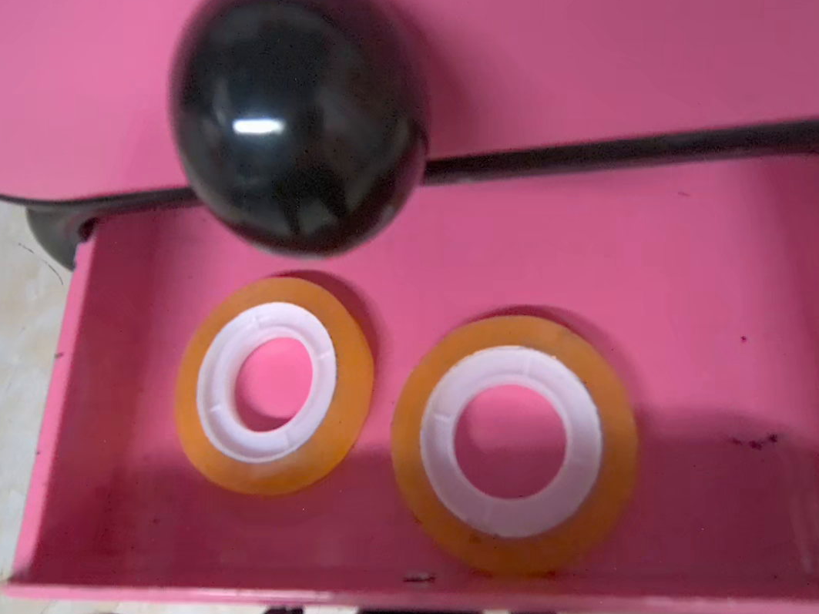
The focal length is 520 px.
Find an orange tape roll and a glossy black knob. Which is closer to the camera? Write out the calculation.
Orange tape roll: pixel (268, 463), depth ≈ 12.9 cm
Glossy black knob: pixel (294, 91), depth ≈ 5.6 cm
Compare the depths: 5.6 < 12.9
Closer to the camera: glossy black knob
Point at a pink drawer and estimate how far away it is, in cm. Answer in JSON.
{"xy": [730, 276], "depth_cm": 11.5}
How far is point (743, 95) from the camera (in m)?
0.074
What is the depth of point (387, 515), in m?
0.125
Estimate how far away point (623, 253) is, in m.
0.121
